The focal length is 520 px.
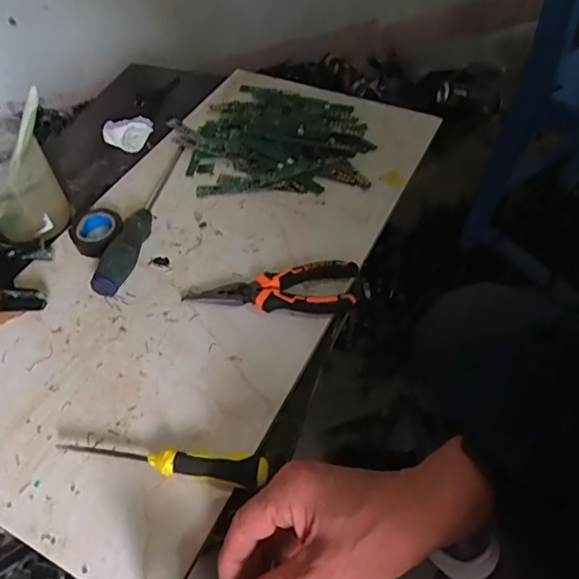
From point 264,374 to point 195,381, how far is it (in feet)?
0.19

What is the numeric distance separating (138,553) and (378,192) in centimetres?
41.3

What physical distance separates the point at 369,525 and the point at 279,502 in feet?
0.17

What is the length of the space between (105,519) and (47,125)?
1.16 m

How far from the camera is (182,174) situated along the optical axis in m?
0.59

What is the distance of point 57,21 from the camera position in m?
1.17

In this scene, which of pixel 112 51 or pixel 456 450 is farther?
pixel 112 51

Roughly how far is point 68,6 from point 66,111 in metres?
0.24

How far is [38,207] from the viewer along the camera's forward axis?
0.52 meters

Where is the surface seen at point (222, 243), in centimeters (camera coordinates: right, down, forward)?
(-6.8, -4.7, 52.7)

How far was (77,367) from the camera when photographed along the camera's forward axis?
1.444ft

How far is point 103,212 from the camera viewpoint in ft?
1.74

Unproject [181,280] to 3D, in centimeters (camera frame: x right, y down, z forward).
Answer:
(-10.5, -0.9, 49.9)

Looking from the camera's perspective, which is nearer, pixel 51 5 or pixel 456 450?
pixel 456 450

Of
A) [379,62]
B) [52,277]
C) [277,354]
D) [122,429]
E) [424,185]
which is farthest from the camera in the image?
[379,62]

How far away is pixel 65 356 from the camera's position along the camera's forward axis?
0.45 m

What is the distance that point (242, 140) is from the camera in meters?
0.60

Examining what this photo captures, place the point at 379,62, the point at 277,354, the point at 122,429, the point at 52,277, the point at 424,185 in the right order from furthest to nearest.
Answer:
the point at 379,62, the point at 424,185, the point at 52,277, the point at 277,354, the point at 122,429

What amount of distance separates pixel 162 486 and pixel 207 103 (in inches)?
19.29

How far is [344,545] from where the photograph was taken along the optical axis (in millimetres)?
272

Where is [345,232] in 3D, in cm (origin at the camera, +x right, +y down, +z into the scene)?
(5.6, -5.7, 52.2)

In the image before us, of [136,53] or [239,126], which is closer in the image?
[239,126]

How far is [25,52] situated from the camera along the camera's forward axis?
3.881 feet
